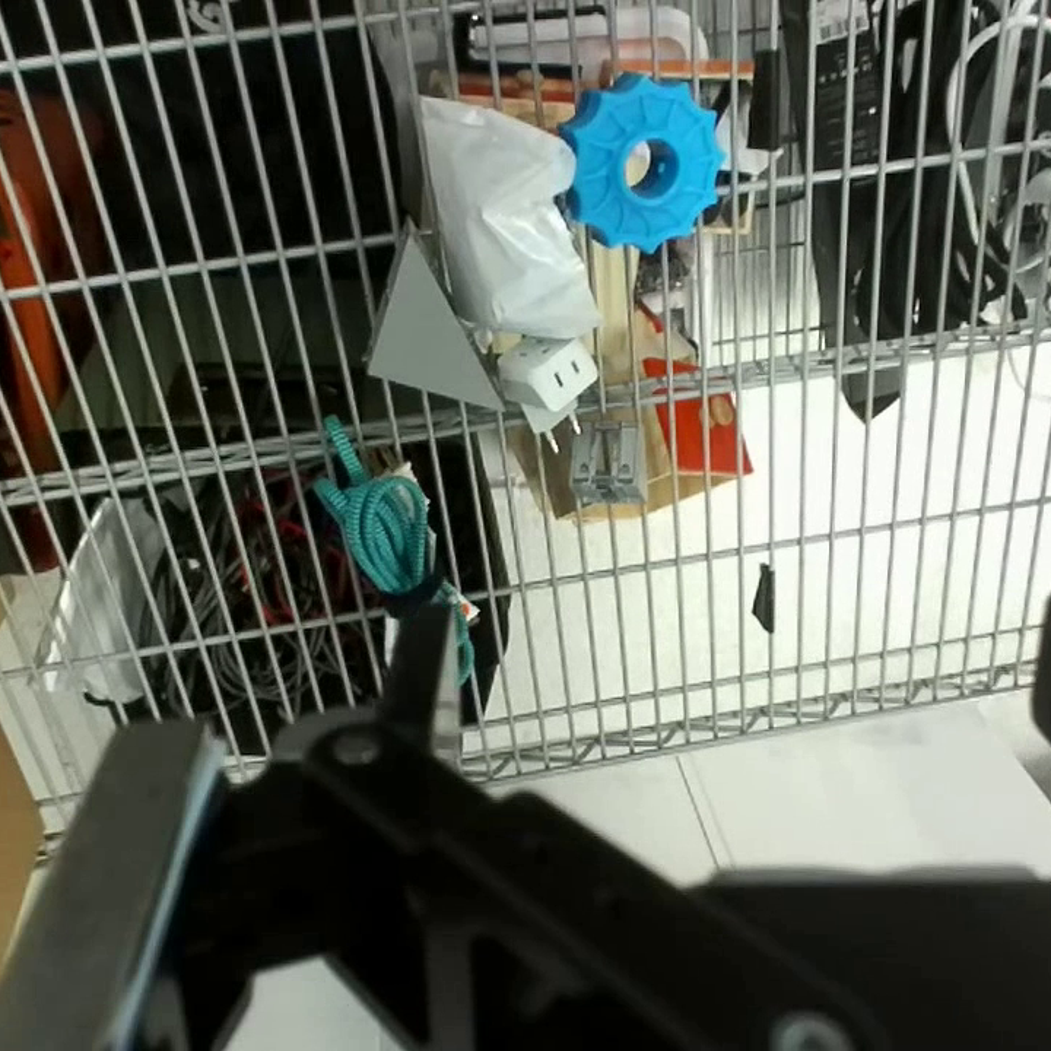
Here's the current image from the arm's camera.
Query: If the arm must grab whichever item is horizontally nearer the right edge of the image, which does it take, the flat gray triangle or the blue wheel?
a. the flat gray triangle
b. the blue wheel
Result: b
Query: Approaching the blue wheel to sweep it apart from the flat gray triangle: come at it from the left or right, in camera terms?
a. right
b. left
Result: b
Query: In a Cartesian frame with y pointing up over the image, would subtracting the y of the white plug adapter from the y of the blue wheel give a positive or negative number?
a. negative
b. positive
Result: b
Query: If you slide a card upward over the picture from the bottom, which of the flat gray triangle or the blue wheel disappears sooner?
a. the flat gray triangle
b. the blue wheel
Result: a
